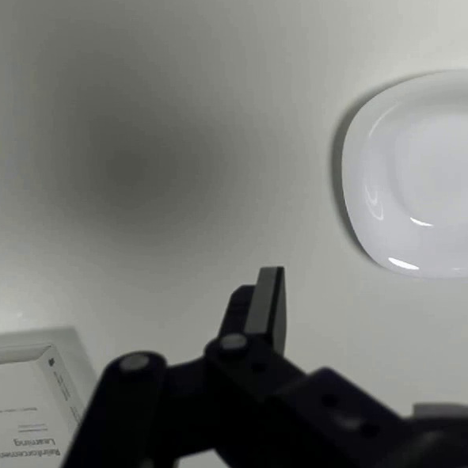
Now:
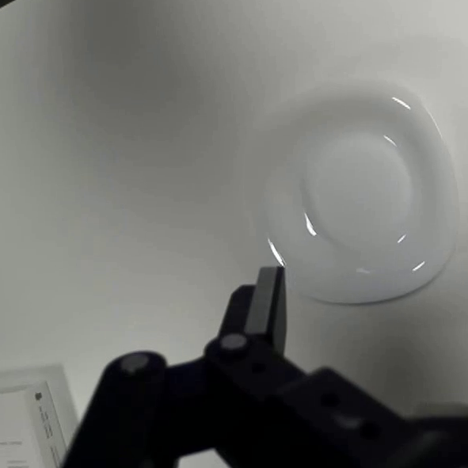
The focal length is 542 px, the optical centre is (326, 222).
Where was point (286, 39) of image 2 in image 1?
[390, 5]
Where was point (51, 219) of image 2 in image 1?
[59, 178]
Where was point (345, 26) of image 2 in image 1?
[462, 0]
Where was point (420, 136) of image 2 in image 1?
out of view
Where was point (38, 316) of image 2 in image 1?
[41, 281]
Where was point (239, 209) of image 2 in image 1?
[312, 181]
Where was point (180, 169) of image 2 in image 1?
[242, 135]
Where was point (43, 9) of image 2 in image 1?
out of view
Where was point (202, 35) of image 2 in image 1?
out of view
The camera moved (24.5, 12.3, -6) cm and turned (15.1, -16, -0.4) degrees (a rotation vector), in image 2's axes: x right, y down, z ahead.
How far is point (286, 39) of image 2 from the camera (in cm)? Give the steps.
Match in image 1: (390, 5)
Lens distortion: small
Corrected for the turn = (390, 5) rotated by (-15.1, 16, 0.4) degrees = (545, 150)
Disparity in x = 545 - 286 = 259 px
Pixels from centre = 545 - 326 = 219 px
Depth = (focal length * move right - pixels from centre * move ahead) / disparity = (542 * 24.5 - 219 * (-6)) / 259 = (13279 - (-1314)) / 259 = 14593 / 259 = 56.3 cm
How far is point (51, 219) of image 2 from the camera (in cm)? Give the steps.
Match in image 1: (59, 178)
Lens distortion: small
Corrected for the turn = (59, 178) rotated by (-15.1, 16, 0.4) degrees = (227, 319)
Disparity in x = 227 - 51 = 176 px
Pixels from centre = 227 - 326 = -99 px
Depth = (focal length * move right - pixels from centre * move ahead) / disparity = (542 * 24.5 - (-99) * (-6)) / 176 = (13279 - 594) / 176 = 12685 / 176 = 72.1 cm
